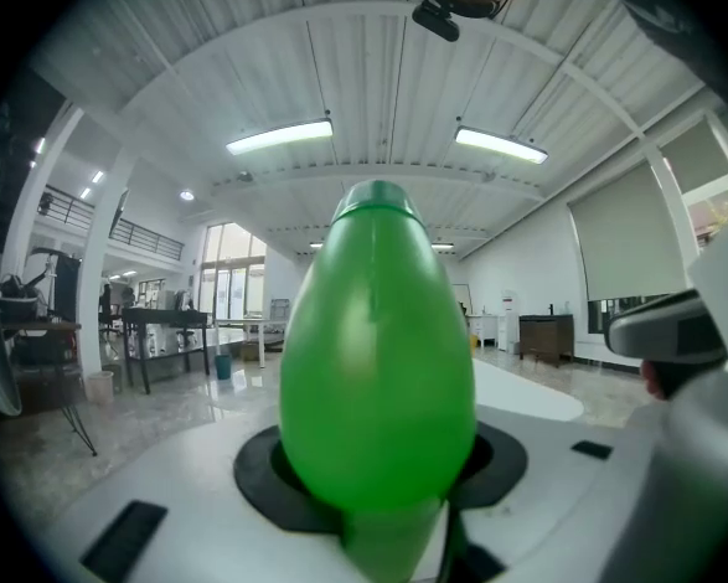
Depth reading at pixel x=277, y=342?
437cm

Under 870cm from the camera, pixel x=206, y=263?
Yes

Depth to pixel x=287, y=156, please.
228cm

Can you tell how far pixel x=267, y=263 is from the camera?
556cm

What is the distance between the camera and pixel x=299, y=223?
430cm

I wonder if pixel x=471, y=190 is further away from the camera than pixel x=247, y=290.
No

Based on this photo, what's the distance between pixel x=287, y=156 and pixel x=299, y=223?
209cm

